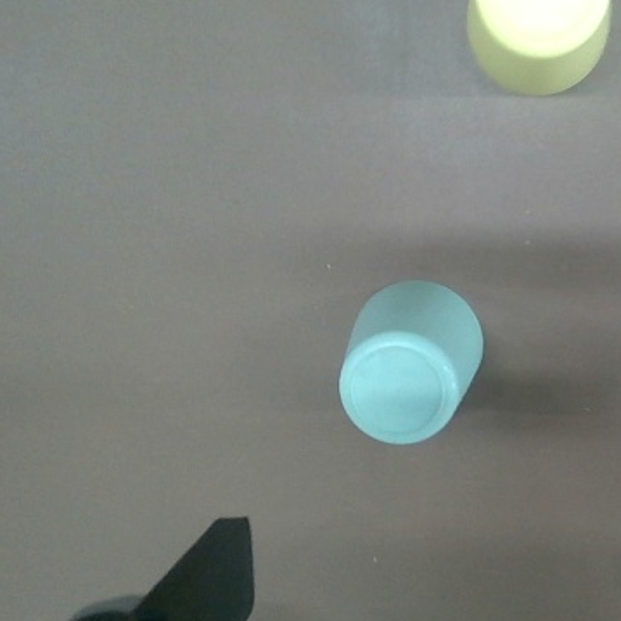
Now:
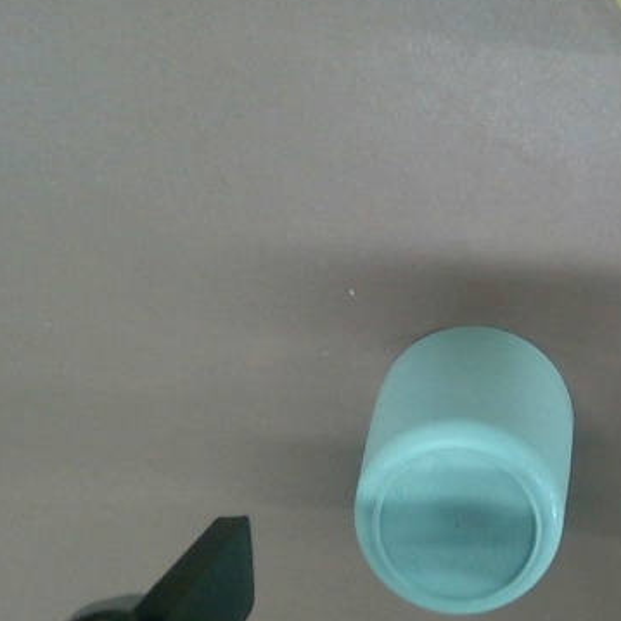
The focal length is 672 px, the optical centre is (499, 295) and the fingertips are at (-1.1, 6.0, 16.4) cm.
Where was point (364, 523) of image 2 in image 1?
[345, 394]
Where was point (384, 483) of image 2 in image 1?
[354, 370]
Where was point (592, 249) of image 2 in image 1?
[481, 223]
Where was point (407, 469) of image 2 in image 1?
[365, 361]
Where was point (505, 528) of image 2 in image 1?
[425, 390]
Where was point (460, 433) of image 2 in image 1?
[394, 338]
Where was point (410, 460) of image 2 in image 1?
[367, 356]
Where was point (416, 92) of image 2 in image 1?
[354, 132]
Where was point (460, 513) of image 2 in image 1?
[398, 384]
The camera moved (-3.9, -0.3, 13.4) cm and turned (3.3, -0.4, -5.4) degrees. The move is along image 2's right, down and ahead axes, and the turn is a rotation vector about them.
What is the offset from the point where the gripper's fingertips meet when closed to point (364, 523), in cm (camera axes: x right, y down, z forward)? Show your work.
In image 1: (345, 394)
Lens distortion: small
With the camera's turn undone = (345, 394) rotated by (-3.3, 0.4, 5.4) degrees = (338, 419)
Parallax in y = 419 - 523 = -104 px
Pixels from centre = 419 - 295 = 124 px
Depth = (focal length · move down - pixels from centre · move ahead) / parallax = (672 · (-0.3) - 124 · 13.4) / (-104) = (-201.6 - 1661.6) / (-104) = -1863.2 / (-104) = 17.9 cm
Right of the camera = (x - centre x) · depth / focal length = (364 - 499) · 17.9 / 672 = -3.6 cm
Down from the camera = (y - centre y) · depth / focal length = (523 - 295) · 17.9 / 672 = 6.1 cm
Offset = (right, down, depth) - fingertips = (-3.6, 6.1, 17.9) - (-1.1, 6.0, 16.4) = (-2.5, 0.1, 1.5) cm
If I closed now, would that point be between the fingertips? no
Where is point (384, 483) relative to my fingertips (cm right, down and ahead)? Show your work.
In image 1: (354, 370)
Lens distortion: small
With the camera's turn undone = (354, 370) rotated by (-3.3, 0.4, 5.4) degrees = (350, 395)
Parallax in y = 395 - 483 = -88 px
Pixels from centre = 395 - 295 = 100 px
Depth = (focal length · move down - pixels from centre · move ahead) / parallax = (672 · (-0.3) - 100 · 13.4) / (-88) = (-201.6 - 1340) / (-88) = -1541.6 / (-88) = 17.5 cm
Right of the camera = (x - centre x) · depth / focal length = (384 - 499) · 17.5 / 672 = -3.0 cm
Down from the camera = (y - centre y) · depth / focal length = (483 - 295) · 17.5 / 672 = 4.9 cm
Offset = (right, down, depth) - fingertips = (-3.0, 4.9, 17.5) - (-1.1, 6.0, 16.4) = (-1.9, -1.1, 1.1) cm
If I closed now, would that point be between the fingertips? maybe
